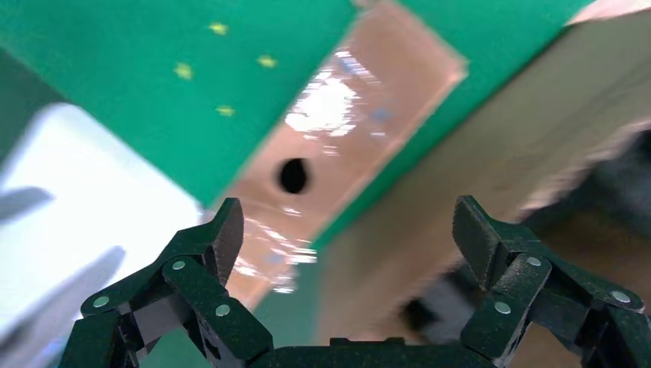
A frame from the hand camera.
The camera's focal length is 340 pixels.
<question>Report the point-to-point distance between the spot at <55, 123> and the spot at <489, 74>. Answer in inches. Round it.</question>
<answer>Approximately 21in.</answer>
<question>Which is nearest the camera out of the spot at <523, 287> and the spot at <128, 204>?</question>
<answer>The spot at <523, 287> is closest.</answer>
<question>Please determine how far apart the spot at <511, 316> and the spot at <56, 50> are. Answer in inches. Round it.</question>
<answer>Looks like 20in.</answer>
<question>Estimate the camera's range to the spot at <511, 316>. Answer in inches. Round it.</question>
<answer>Roughly 3in from the viewpoint.</answer>
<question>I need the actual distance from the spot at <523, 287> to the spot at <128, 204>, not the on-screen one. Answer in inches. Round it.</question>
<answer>20in or so.</answer>
